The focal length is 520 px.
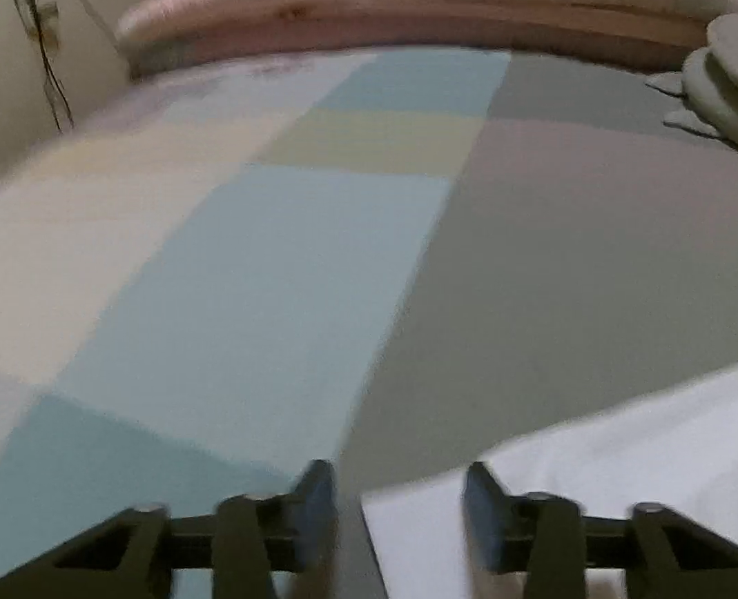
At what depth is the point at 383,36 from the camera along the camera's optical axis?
0.664 m

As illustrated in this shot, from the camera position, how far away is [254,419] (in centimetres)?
20.4

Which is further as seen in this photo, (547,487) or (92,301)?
(92,301)

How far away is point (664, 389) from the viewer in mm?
185

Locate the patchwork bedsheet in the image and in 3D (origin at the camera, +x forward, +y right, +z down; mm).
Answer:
(282,273), at (279, -47, -14)

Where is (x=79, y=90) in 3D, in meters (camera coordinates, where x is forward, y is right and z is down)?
(1.234, -0.835, -0.620)

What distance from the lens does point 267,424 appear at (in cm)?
20.1

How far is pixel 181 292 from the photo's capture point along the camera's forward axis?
0.280 m

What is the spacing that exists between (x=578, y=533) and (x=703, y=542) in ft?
0.078

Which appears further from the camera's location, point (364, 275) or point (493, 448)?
point (364, 275)

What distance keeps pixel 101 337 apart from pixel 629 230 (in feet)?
1.008

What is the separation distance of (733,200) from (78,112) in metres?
1.521

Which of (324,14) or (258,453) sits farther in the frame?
(324,14)

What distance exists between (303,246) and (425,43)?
49.2cm

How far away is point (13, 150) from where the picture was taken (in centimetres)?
106.0

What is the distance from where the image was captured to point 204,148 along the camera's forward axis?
0.453 metres

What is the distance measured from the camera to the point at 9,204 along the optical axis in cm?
47.9

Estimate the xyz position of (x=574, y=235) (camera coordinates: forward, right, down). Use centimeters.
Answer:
(27.3, 11.4, -3.8)
